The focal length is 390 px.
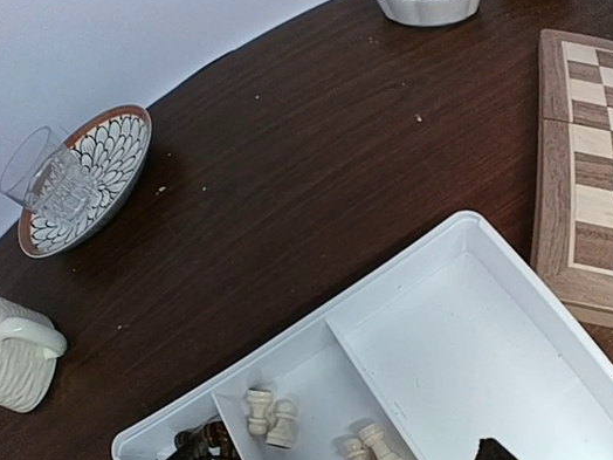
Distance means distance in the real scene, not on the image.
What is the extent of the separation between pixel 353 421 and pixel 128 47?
0.494 metres

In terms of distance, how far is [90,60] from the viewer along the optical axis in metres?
0.428

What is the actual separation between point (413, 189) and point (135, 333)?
0.811 feet

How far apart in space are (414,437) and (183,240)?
0.787 ft

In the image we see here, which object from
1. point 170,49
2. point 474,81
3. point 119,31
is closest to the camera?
point 474,81

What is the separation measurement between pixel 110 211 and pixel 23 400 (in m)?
0.197

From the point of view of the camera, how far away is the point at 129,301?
1.029 ft

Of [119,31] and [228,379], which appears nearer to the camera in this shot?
[228,379]

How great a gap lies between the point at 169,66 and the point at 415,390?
49.1 cm

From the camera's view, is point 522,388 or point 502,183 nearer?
point 522,388

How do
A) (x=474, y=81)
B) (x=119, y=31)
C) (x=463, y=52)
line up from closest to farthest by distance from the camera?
1. (x=474, y=81)
2. (x=463, y=52)
3. (x=119, y=31)

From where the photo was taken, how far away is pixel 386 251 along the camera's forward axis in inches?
10.30

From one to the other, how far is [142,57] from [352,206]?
372 mm

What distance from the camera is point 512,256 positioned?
0.188m

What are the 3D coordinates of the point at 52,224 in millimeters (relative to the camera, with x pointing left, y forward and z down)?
(302, 402, -12)

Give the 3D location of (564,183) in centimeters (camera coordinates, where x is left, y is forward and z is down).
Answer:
(-16.7, 21.7, -3.3)

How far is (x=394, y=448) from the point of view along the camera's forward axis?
189mm

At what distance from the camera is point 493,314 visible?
8.31 inches

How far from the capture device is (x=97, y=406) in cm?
26.9

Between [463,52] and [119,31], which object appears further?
[119,31]

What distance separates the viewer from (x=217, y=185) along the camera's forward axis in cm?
35.0

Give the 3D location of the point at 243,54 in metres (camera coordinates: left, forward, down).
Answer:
(0.084, 0.475, -0.228)

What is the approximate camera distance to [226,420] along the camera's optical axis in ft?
0.654
